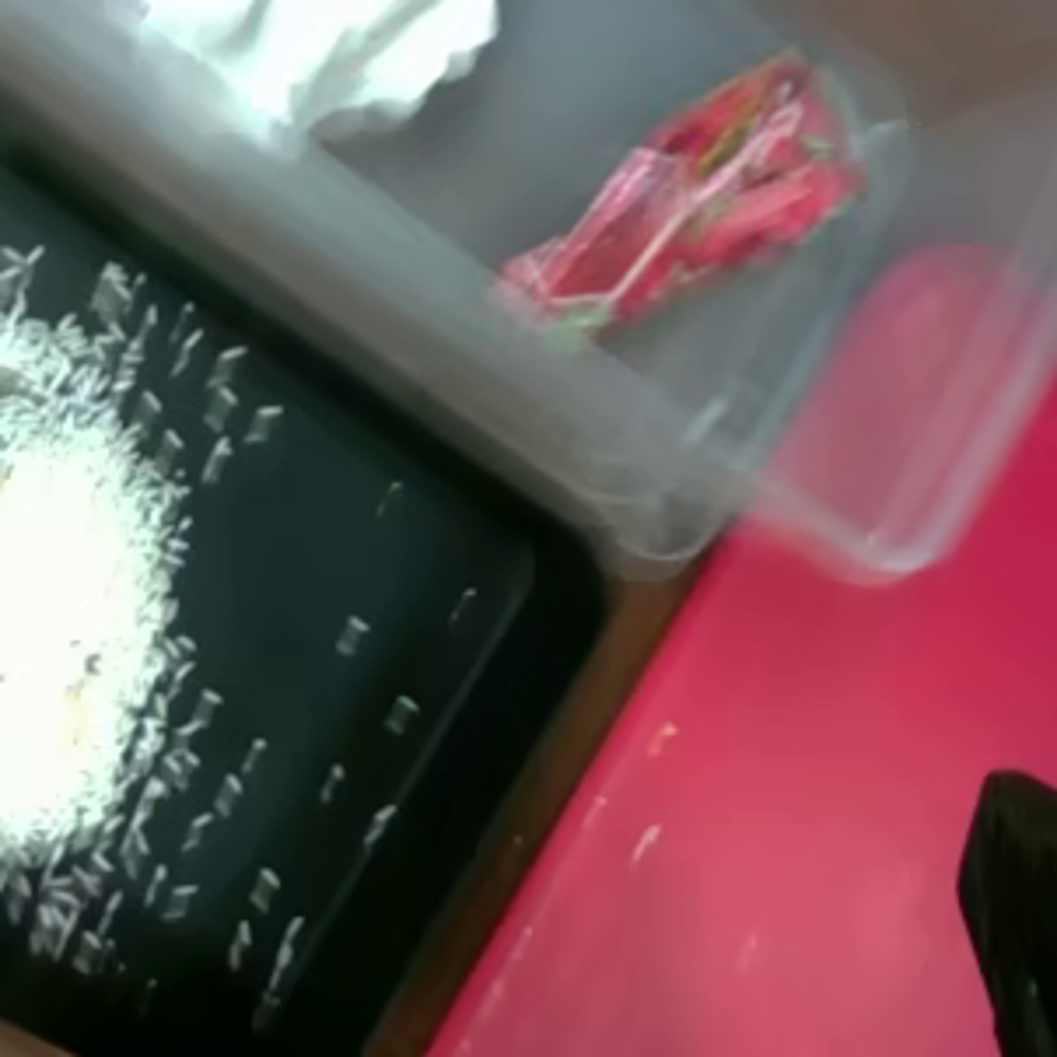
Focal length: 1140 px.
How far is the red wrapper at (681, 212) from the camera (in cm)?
35.9
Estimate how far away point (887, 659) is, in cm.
39.6
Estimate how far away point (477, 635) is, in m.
0.349
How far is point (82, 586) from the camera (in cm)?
31.2
